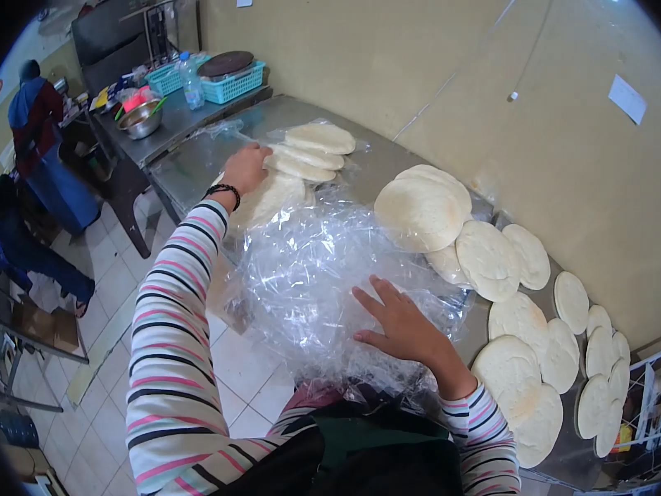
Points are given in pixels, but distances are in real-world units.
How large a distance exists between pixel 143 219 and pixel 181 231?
54.24 inches

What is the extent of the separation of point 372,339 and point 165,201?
0.801 meters

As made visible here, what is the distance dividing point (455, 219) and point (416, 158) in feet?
0.983

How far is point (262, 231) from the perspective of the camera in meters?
0.431

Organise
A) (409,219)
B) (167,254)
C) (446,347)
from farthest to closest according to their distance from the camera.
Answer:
(409,219)
(446,347)
(167,254)

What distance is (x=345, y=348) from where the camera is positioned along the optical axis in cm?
37.0

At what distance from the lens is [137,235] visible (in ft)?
3.227

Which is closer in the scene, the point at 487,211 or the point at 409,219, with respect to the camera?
the point at 409,219

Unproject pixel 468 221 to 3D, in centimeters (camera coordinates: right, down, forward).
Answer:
(32.9, -6.8, 54.3)

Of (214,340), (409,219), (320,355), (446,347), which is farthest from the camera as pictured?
(214,340)

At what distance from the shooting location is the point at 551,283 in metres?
0.525

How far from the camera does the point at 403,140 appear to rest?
2.344ft

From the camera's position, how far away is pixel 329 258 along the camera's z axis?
0.429 m

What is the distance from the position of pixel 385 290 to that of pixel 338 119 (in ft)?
2.252

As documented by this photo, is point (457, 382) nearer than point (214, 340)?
Yes

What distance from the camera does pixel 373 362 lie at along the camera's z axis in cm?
36.8

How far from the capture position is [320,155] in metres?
0.570

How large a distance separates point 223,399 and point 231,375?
0.122 meters

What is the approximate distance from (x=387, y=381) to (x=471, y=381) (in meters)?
0.138

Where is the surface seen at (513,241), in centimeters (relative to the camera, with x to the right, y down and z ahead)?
(49.4, -2.2, 55.6)

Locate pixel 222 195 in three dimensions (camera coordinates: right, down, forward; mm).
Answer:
(-159, -77, 344)

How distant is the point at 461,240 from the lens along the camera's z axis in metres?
0.510

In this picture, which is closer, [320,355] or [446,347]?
[446,347]
